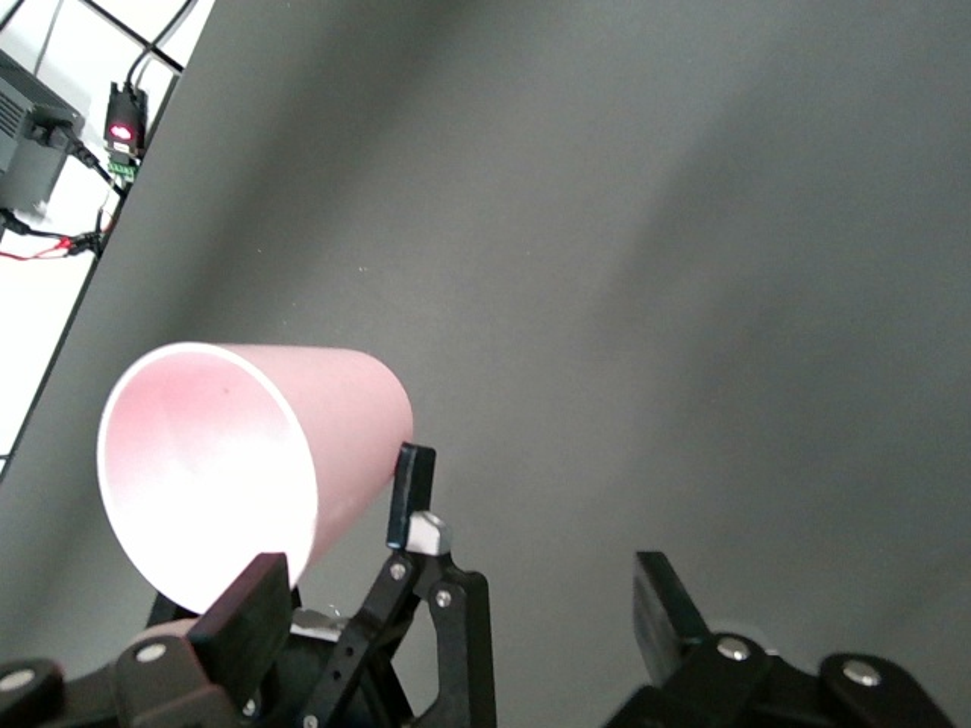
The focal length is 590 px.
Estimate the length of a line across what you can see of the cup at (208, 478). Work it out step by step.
Actual span: about 8.7 cm
Opposite edges: (97, 474), (387, 485)
Span in pixels = sqrt((387 - 97)^2 + (485 - 474)^2) = 290 px
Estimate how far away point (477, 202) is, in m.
0.53
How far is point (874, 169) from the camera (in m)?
0.46
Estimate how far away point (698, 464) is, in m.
0.55
